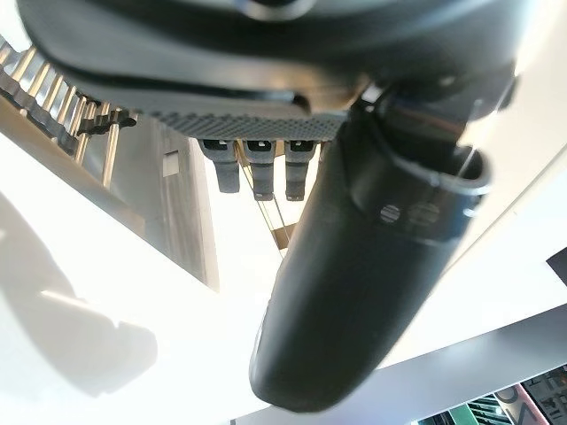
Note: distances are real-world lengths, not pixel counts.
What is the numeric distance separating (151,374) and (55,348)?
62mm

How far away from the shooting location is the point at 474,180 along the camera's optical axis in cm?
5.1

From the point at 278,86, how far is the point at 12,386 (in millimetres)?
122

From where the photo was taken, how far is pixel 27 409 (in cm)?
8.7

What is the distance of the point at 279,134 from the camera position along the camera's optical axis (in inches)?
3.12

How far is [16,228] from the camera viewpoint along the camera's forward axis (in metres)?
0.101

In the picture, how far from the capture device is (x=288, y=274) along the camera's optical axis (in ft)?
0.239

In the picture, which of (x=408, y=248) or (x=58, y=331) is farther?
(x=58, y=331)

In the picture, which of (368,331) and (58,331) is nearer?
(368,331)

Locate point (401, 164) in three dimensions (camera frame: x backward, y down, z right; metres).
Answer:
(-0.051, -0.011, 0.020)

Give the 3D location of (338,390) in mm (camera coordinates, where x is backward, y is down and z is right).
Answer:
(-80, 49, 12)

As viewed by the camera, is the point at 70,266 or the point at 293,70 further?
the point at 70,266

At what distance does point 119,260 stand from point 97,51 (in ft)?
0.438

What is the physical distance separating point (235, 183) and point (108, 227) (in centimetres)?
7.2

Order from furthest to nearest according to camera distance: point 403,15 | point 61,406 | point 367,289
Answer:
point 61,406, point 367,289, point 403,15

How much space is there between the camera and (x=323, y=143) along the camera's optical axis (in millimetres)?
133

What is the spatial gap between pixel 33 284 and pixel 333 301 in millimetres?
114

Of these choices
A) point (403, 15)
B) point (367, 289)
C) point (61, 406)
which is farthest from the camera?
point (61, 406)

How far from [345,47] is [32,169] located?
135mm

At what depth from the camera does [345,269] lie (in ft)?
0.202

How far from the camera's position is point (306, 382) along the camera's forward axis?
0.081 metres

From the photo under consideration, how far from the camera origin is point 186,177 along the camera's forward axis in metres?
0.370

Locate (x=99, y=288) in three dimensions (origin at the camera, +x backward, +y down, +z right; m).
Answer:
(-0.133, 0.032, -0.096)
